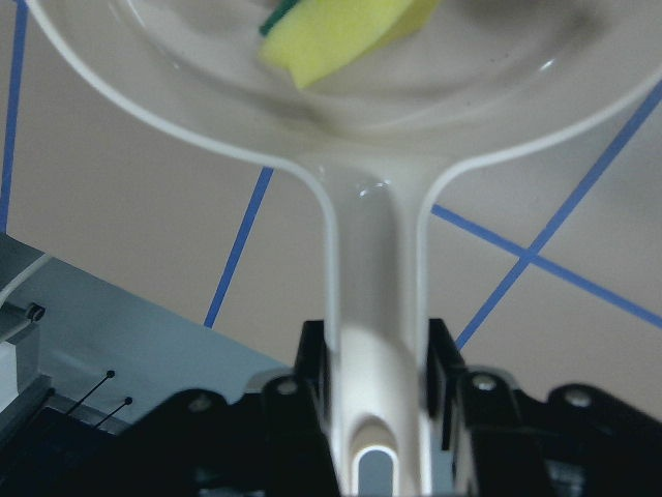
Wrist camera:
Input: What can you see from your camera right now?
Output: A glossy white spoon-like utensil with a hole in its handle is held close to the camera by dark gripper jaws, with a yellow and green item behind its wide end and a beige surface crossed by blue lines in the background.
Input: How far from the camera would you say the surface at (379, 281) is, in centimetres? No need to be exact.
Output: 15 cm.
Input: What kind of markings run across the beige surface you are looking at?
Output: Straight blue lines that cross
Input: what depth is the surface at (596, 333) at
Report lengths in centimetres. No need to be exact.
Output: 42 cm.
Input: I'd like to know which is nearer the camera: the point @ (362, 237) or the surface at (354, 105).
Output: The point @ (362, 237).
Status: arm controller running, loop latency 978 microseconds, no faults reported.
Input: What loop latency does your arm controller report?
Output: 978 microseconds
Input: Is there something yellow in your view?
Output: Yes, there is.
